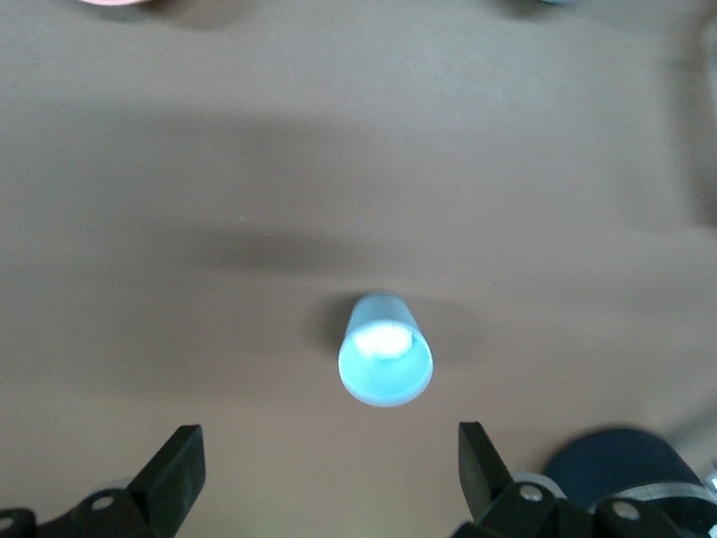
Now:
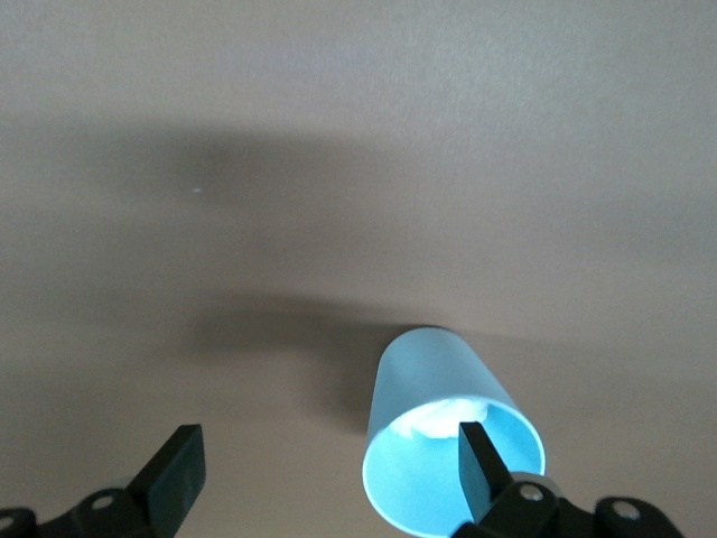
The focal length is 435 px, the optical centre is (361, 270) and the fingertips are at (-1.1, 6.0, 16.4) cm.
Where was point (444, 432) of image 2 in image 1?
[388, 351]
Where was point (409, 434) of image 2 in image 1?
[370, 357]
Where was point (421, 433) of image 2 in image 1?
[377, 356]
